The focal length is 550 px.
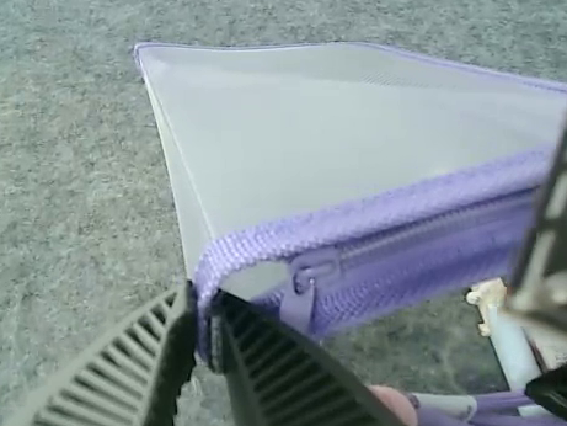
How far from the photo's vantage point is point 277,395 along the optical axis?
96 mm

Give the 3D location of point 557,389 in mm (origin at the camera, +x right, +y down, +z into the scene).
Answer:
(87, 56, 186)

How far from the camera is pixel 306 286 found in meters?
0.14

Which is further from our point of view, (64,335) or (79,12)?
(79,12)

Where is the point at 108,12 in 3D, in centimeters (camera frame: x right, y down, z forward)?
(-11.1, -12.7, 34.6)

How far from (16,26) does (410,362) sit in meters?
0.30

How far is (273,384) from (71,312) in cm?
16.3

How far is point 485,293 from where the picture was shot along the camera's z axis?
23.4 cm

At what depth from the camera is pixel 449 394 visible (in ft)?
0.72

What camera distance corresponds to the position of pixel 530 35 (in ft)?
1.09

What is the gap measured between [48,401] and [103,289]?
6.13 inches

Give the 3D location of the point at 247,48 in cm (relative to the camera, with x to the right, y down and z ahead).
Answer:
(-2.1, -9.6, 32.5)

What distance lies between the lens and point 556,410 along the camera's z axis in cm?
18.8

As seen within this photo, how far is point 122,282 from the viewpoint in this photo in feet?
0.80

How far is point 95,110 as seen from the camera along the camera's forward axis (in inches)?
11.80

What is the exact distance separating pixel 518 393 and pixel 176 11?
0.923 feet

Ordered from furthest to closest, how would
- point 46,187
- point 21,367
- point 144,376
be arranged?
point 46,187
point 21,367
point 144,376

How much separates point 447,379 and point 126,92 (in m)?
0.22

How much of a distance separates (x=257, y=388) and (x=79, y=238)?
18.2cm

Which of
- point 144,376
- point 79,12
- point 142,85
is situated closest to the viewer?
point 144,376

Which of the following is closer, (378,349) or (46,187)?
(378,349)

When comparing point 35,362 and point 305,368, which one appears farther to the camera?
point 35,362

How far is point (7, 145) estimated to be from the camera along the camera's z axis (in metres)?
0.28
